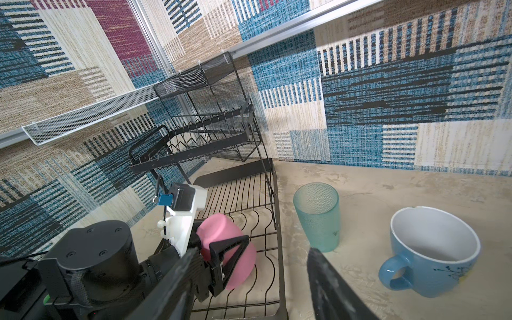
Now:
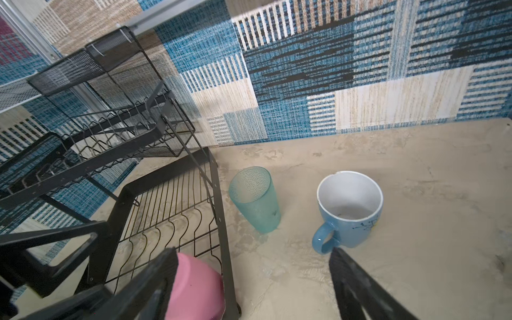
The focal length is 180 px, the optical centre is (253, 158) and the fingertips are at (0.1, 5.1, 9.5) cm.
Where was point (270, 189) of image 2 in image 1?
[335, 208]
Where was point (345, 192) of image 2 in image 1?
[425, 231]
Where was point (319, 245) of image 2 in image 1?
[388, 278]
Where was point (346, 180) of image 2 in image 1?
[429, 217]
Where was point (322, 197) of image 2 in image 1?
[396, 227]
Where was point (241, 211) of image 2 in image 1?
[302, 221]
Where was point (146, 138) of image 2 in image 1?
[236, 139]
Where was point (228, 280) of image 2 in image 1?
[281, 286]
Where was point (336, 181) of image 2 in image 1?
[416, 215]
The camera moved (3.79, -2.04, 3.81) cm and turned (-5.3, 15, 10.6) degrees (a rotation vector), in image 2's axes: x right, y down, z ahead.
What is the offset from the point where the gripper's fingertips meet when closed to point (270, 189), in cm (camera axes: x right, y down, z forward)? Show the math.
Match in image 1: (335, 208)
Lens distortion: small
With the camera's turn undone = (335, 208) rotated by (5.3, -15, -10.6) degrees = (288, 177)
Disparity in x = 288 − 270 = 18 px
Pixels from centre = 288 − 253 = 35 px
Depth = (focal length × move right − pixels from centre × move ahead) / disparity = (180 × 3.79 − 35 × 3.81) / 18 = (682.2 − 133.35) / 18 = 548.85 / 18 = 30.5 cm
Right of the camera ≈ 3.0 cm
Down from the camera ≈ 4.8 cm
Offset = (right, down, depth) − fingertips = (3.0, 4.8, 30.5) − (0.1, 5.1, 9.5) = (2.9, -0.3, 21.0) cm
Is that point where the fingertips would close? no
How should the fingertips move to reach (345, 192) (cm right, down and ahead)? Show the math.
Match in image 1: (425, 231)
Lens distortion: small, but non-square pixels can throw off triangulation
Depth by eye ≈ 30.5 cm
Right of the camera ≈ 15.7 cm
Down from the camera ≈ 5.4 cm
Offset = (right, down, depth) − fingertips = (15.7, 5.4, 30.5) − (0.1, 5.1, 9.5) = (15.6, 0.3, 21.0) cm
Is that point where the fingertips would close? no
